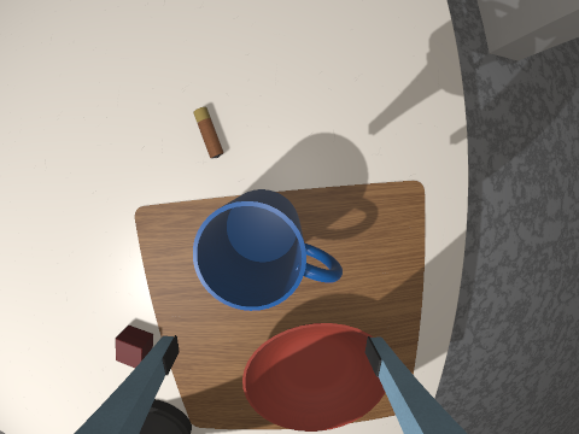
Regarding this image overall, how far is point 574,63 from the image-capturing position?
0.939 metres

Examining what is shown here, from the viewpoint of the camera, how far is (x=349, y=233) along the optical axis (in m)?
0.294

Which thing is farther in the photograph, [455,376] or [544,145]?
[455,376]

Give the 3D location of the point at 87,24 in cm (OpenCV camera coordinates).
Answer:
(-24.6, -23.8, 25.1)

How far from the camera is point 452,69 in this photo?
10.46 inches

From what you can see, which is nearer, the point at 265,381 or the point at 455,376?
the point at 265,381

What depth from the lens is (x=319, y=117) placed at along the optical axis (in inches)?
10.86

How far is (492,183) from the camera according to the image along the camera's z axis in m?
1.052

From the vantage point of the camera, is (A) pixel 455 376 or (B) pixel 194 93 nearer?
(B) pixel 194 93

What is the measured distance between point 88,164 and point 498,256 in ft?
4.769

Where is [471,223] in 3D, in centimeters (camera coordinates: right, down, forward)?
(75.6, 2.7, 107.9)

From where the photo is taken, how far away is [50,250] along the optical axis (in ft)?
0.975

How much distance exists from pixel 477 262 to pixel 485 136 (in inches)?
21.02

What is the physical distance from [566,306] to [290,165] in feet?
6.445

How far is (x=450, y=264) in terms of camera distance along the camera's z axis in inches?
11.87

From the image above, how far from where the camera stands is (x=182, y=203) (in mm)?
288

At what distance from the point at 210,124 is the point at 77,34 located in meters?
0.234

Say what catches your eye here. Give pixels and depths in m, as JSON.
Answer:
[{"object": "mug", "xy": [257, 252], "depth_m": 0.292}, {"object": "battery", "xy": [208, 133], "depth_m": 0.264}, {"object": "bowl", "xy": [313, 377], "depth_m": 0.319}, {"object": "cube", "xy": [133, 345], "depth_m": 0.279}]
